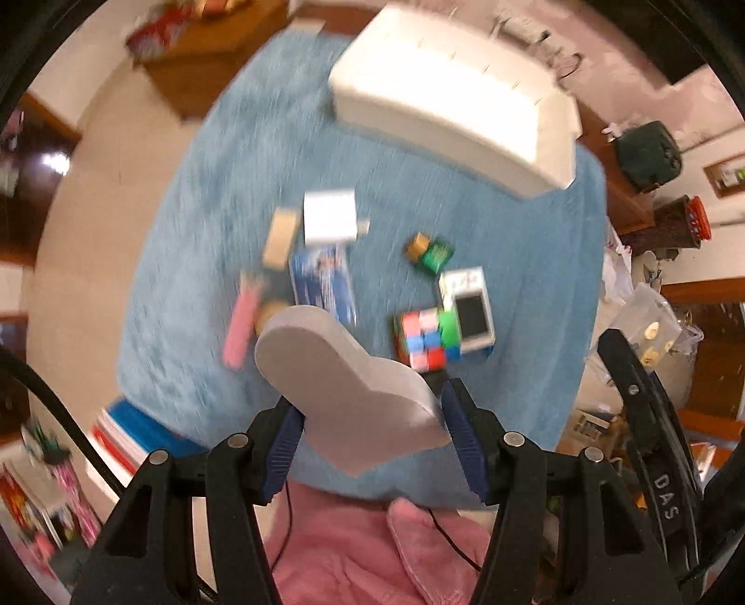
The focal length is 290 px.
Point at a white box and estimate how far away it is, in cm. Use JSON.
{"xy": [328, 217], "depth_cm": 29.3}
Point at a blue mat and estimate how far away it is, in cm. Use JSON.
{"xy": [526, 261], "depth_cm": 34.9}
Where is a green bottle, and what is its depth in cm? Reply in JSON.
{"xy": [431, 252], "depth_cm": 29.9}
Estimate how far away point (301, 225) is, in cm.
30.7
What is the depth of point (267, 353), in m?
0.084
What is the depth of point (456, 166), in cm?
33.3
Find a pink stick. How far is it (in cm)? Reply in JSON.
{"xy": [240, 331], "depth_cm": 29.3}
